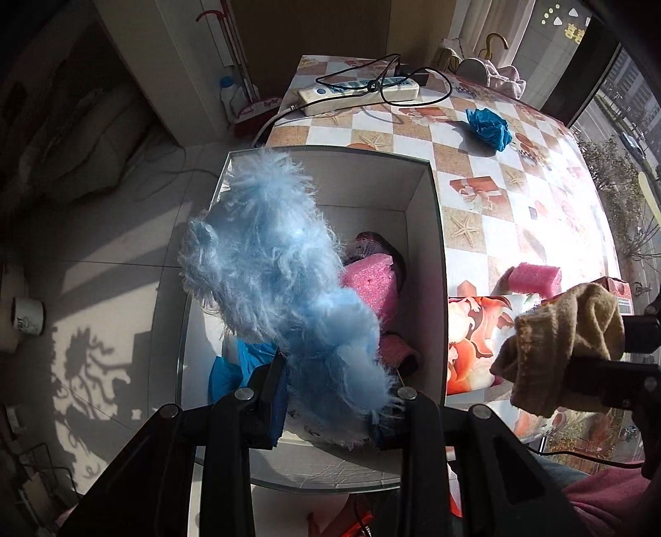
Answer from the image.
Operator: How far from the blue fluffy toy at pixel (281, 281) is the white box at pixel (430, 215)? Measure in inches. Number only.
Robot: 7.2
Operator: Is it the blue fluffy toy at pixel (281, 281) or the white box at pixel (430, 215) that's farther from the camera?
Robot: white box
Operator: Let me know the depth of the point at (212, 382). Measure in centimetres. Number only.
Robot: 21.3
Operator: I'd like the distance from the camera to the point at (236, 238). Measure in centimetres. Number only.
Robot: 8.9
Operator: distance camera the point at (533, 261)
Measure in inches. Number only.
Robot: 11.2
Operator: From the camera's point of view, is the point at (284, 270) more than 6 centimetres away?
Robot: Yes.
